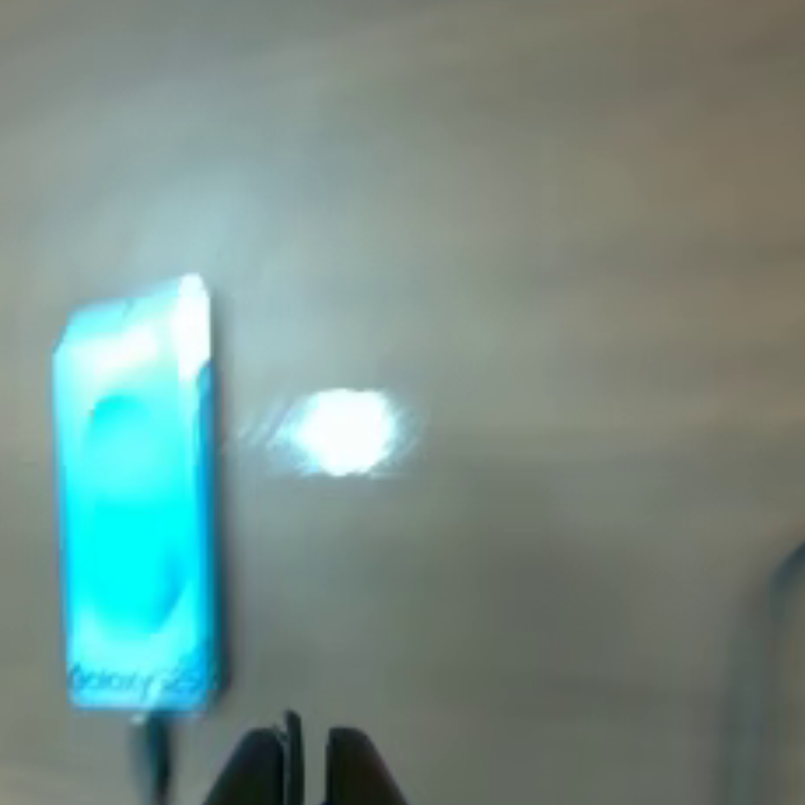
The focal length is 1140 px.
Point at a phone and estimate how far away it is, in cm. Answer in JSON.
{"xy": [145, 666], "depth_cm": 41.4}
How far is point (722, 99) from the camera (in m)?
0.32
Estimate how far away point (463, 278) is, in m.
0.36
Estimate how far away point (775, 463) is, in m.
0.30
